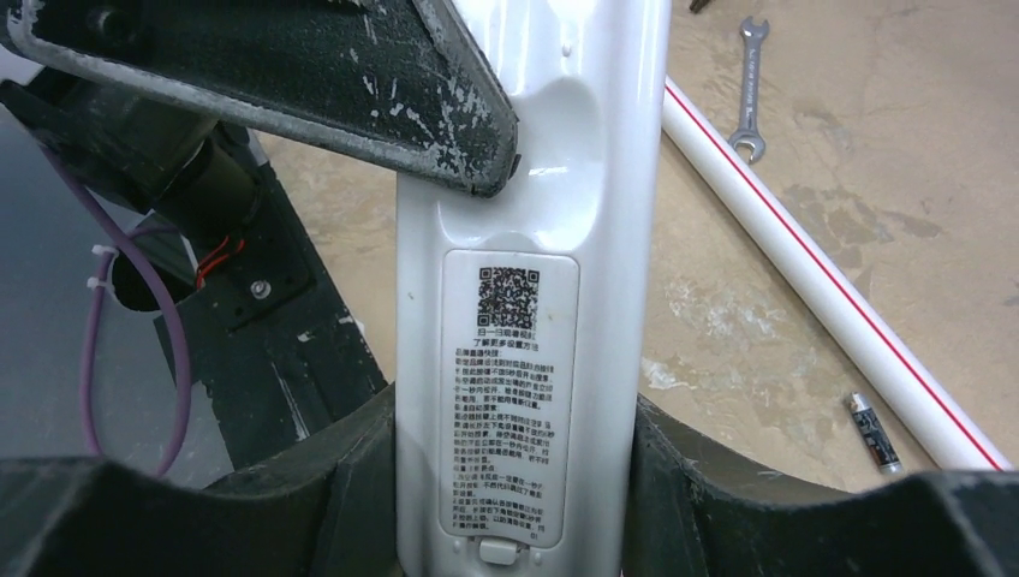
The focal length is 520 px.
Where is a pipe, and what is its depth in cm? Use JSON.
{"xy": [949, 435], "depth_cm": 25.1}
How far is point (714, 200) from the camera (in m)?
0.349
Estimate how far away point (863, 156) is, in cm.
34.5
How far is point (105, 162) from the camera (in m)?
0.283
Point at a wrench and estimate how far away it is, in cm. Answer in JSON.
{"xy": [748, 138], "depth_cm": 36.0}
